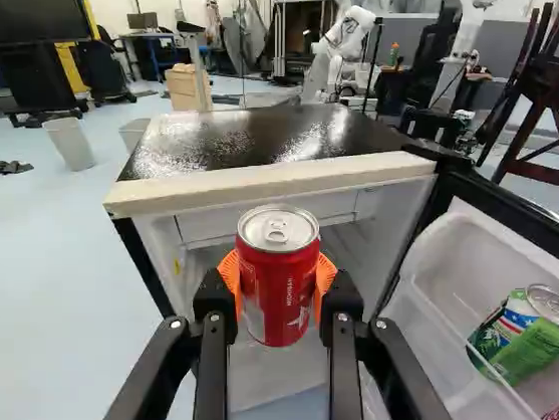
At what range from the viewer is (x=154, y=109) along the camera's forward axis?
391.0 centimetres

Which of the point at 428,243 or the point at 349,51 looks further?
the point at 349,51

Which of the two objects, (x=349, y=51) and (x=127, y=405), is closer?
(x=127, y=405)

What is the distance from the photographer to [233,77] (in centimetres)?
638.1

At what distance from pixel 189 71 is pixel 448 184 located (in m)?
3.402

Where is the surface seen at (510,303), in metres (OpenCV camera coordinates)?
(0.237, 0.097, 0.237)

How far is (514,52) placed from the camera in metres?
2.417

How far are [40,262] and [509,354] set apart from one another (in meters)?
1.795

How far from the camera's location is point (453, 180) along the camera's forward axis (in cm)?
33.3

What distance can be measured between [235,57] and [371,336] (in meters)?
8.227

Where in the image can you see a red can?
[278, 274]

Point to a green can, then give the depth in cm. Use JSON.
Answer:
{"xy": [527, 335], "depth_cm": 21.7}

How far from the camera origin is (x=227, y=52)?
6.877 metres

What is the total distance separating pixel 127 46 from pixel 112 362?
7.381 m

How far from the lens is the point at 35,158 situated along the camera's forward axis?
7.602 feet

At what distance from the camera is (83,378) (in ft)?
2.585

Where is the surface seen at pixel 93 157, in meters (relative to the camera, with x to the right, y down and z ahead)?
(-1.639, -0.462, 2.114)

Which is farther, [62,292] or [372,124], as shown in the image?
[62,292]

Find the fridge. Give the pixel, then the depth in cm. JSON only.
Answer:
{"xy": [281, 142], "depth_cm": 41.5}

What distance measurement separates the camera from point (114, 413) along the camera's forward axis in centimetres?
8.0
